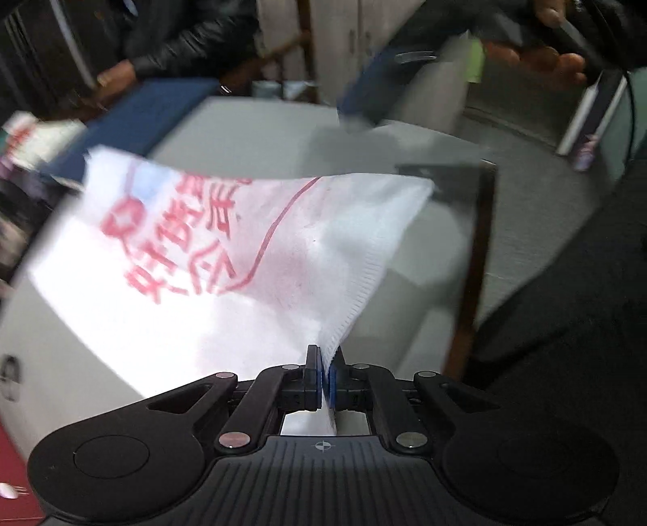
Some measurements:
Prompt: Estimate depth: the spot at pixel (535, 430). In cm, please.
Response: Roughly 5.5 cm.

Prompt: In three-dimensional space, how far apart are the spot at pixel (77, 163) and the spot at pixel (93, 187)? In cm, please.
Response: Roughly 7.2 cm.

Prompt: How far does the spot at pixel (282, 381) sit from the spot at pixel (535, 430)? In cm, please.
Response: Roughly 7.9 cm.

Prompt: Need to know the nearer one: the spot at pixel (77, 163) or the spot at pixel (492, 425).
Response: The spot at pixel (492, 425).

